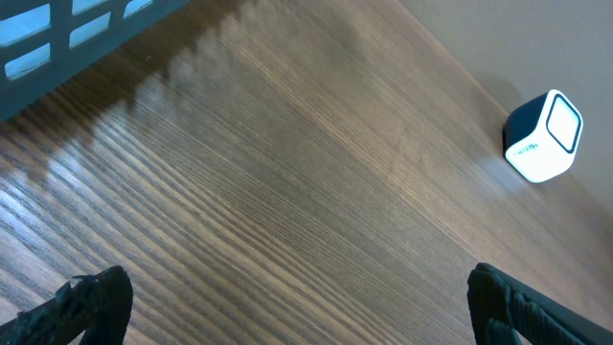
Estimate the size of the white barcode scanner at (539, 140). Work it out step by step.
True size ~ 13.6 cm
Opposite edges: (514, 166), (574, 106)
Size in the image = sqrt((574 - 514)**2 + (166 - 106)**2) = 85 px
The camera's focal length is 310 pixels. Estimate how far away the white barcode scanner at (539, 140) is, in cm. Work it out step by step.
Distance from the camera = focal length * true size / size in the image = 310 * 13.6 / 85 = 49.6 cm
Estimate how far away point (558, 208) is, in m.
0.533
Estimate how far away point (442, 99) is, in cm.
46.1
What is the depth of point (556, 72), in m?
0.526
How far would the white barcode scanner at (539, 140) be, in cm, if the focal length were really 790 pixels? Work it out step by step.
Distance from the camera = focal length * true size / size in the image = 790 * 13.6 / 85 = 126.4 cm
